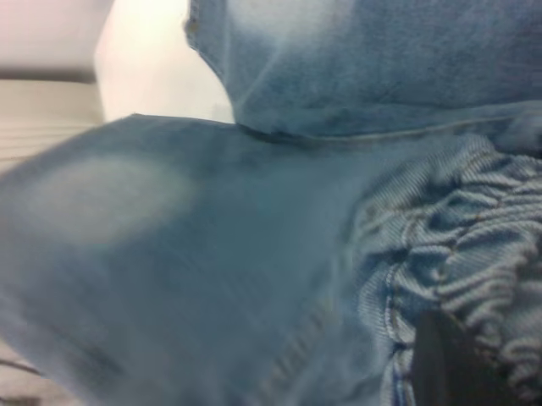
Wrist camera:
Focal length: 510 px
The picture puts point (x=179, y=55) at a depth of 59.5 cm.
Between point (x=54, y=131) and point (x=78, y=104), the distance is 7.1 cm.
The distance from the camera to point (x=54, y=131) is 97.2 cm.
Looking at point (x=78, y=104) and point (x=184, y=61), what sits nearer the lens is point (x=184, y=61).
